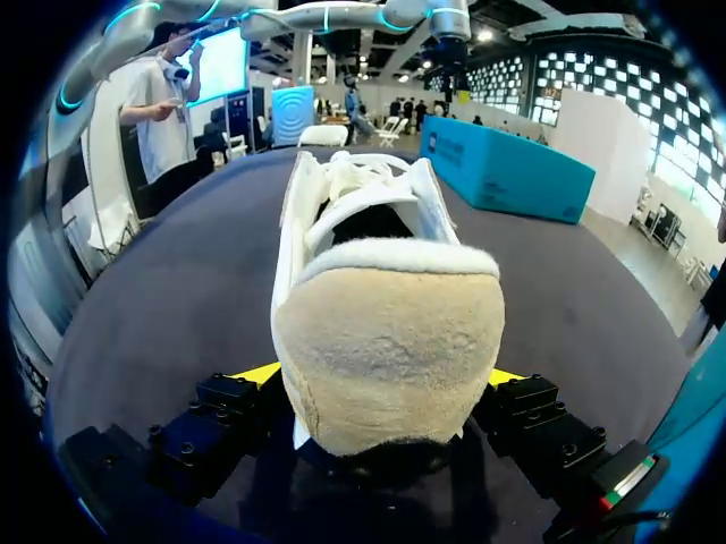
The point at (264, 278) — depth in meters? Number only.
0.207
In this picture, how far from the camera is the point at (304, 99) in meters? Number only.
2.323
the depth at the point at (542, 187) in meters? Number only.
0.336
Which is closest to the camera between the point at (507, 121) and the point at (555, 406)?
point at (555, 406)
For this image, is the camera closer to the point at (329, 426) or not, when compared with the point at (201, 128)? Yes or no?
yes
